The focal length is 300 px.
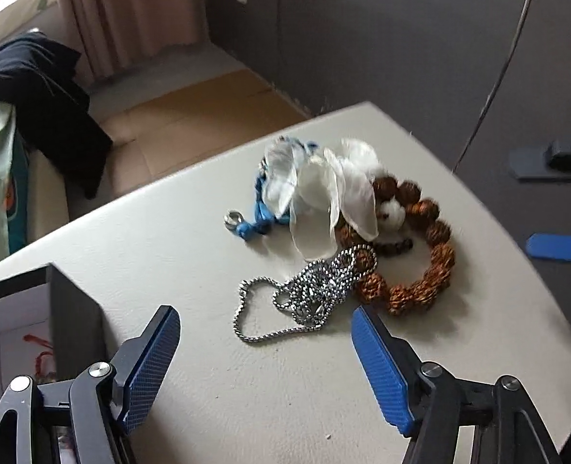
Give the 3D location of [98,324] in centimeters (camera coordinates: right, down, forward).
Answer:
(-11.2, 5.7, 14.8)

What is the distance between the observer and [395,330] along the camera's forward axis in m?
0.164

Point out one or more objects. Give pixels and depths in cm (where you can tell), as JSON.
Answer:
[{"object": "black jewelry box", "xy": [68, 320], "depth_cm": 11.3}, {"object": "blue cord", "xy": [256, 224]}, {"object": "white table", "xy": [262, 427], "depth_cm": 13.3}, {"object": "white gauzy ribbon", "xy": [324, 195], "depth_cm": 19.0}, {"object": "silver chain", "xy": [300, 297]}, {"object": "brown bead bracelet", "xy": [416, 263]}]

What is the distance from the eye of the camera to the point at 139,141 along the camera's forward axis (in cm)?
90.0

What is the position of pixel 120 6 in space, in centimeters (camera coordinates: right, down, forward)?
(-71.3, -101.6, 88.3)

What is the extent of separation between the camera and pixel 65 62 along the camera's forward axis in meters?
0.671

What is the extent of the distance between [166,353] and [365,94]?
78.6 cm

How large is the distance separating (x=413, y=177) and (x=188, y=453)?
0.251 metres

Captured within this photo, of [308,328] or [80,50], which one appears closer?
[308,328]

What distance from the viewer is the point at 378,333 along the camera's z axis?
0.093 meters

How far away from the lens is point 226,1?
101.3 centimetres

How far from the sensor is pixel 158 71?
1181 millimetres

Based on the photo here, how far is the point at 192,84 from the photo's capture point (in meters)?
1.102

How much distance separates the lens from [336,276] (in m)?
0.169

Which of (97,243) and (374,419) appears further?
(97,243)

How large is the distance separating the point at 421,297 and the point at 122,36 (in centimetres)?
151.5

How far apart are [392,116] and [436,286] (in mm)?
628
